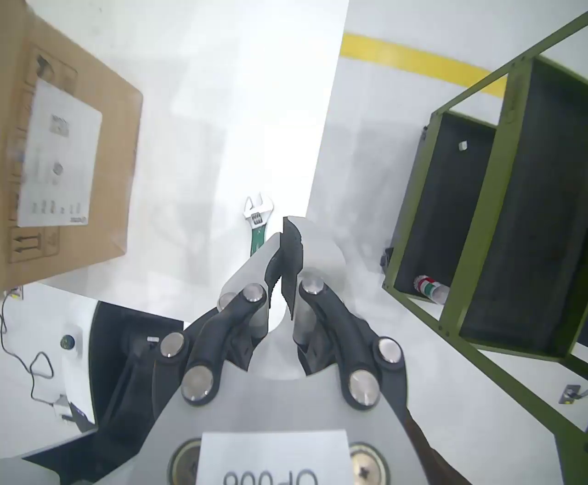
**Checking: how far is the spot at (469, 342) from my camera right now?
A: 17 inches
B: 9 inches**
A

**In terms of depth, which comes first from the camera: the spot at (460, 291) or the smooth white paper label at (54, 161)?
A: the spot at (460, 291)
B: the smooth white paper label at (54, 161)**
B

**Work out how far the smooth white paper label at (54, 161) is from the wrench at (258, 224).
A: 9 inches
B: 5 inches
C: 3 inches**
A

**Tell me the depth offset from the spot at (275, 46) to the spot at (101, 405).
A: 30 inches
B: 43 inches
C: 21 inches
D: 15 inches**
D

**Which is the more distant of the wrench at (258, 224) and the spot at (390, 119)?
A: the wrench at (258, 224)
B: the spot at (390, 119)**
B

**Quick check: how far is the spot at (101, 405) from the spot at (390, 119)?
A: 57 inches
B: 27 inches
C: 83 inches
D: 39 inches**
A

